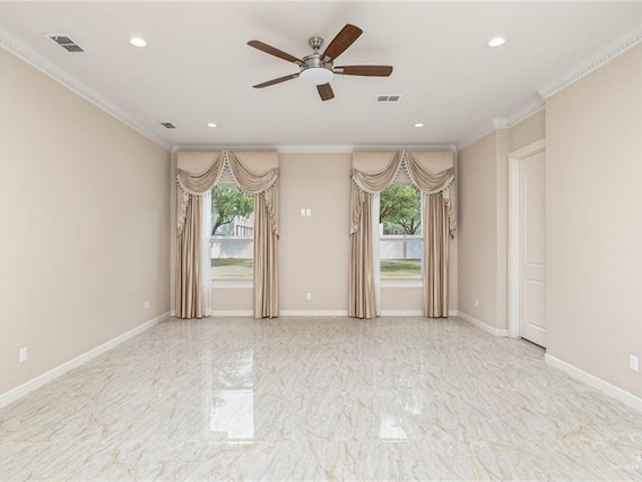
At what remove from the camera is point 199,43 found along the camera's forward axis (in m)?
2.63

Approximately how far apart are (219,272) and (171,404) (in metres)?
3.24

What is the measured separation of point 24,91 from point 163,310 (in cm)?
342

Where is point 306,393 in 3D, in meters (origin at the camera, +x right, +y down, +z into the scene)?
(-0.12, 1.24, 2.78)

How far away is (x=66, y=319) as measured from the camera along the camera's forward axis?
3155mm

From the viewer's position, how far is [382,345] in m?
4.06

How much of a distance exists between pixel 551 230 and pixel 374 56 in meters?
2.34

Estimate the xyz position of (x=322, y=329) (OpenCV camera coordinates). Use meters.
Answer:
(0.02, 1.24, 4.76)

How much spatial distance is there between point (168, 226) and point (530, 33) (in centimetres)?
510

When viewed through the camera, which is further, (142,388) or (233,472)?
(142,388)

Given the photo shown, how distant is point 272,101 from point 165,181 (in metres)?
2.57

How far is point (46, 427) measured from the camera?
88.1 inches

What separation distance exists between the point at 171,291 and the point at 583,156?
555 cm

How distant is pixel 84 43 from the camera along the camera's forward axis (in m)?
2.62

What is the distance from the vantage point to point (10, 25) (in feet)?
7.84

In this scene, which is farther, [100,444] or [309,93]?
[309,93]

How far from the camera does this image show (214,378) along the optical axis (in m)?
3.06

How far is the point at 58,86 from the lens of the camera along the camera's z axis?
3061mm

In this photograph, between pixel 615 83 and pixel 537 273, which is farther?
pixel 537 273

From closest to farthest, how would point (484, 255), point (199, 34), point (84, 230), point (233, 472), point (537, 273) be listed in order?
point (233, 472)
point (199, 34)
point (84, 230)
point (537, 273)
point (484, 255)

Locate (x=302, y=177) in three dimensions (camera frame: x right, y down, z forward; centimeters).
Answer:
(-31, -105, 558)

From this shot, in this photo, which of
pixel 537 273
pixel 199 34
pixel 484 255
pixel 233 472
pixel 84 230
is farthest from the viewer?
pixel 484 255

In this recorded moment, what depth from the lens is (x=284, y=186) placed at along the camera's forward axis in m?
5.57
